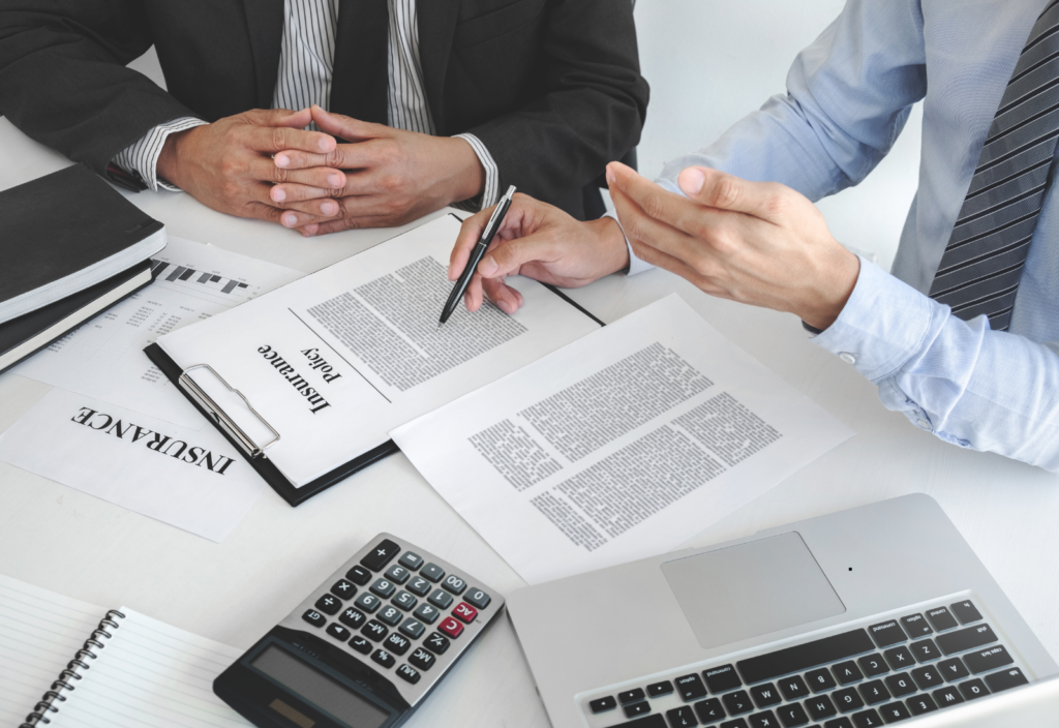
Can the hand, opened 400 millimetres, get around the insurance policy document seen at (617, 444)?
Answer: yep
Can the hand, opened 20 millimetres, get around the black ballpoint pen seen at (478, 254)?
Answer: yep
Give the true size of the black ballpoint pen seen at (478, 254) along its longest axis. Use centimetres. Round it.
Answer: From one end to the other, the black ballpoint pen seen at (478, 254) is roughly 14 centimetres.
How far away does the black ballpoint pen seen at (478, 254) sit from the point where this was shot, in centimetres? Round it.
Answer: The black ballpoint pen seen at (478, 254) has a depth from the camera of 83 centimetres.
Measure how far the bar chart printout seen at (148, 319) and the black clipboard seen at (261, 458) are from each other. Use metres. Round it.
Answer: The actual distance between the bar chart printout seen at (148, 319) and the black clipboard seen at (261, 458) is close to 0.20 metres.
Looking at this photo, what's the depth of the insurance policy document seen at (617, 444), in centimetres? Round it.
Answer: The insurance policy document seen at (617, 444) sits 73 centimetres from the camera.
